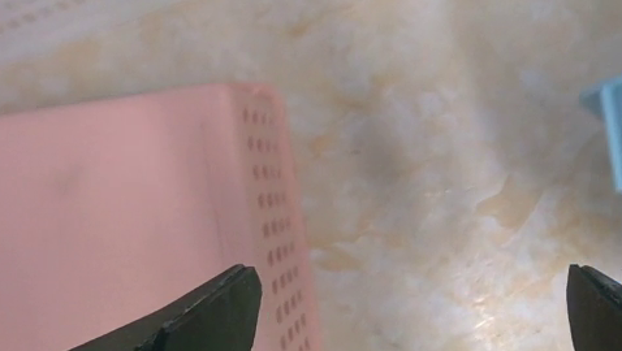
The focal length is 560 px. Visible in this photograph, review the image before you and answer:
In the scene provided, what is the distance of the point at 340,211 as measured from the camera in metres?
0.351

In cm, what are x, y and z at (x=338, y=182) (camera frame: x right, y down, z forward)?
(1.8, 0.5, 35.1)

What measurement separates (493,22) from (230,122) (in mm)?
174

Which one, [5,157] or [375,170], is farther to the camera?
[375,170]

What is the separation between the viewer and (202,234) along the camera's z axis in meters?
0.278

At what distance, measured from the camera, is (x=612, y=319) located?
104 millimetres

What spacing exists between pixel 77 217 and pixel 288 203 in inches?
4.42

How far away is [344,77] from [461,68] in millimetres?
72

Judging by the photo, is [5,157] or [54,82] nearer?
[5,157]

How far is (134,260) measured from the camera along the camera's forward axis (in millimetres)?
284

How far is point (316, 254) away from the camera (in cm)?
35.3

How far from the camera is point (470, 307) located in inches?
13.27

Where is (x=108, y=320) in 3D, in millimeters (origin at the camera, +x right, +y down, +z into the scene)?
(-95, 70, 285)

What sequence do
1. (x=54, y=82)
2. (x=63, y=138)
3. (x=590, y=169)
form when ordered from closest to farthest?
(x=63, y=138)
(x=590, y=169)
(x=54, y=82)

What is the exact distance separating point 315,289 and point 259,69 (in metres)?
0.140

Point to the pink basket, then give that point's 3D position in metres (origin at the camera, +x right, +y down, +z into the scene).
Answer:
[46, 221], at (-0.124, 0.023, 0.291)

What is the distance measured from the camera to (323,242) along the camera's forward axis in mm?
352

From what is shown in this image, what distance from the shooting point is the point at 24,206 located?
293 mm
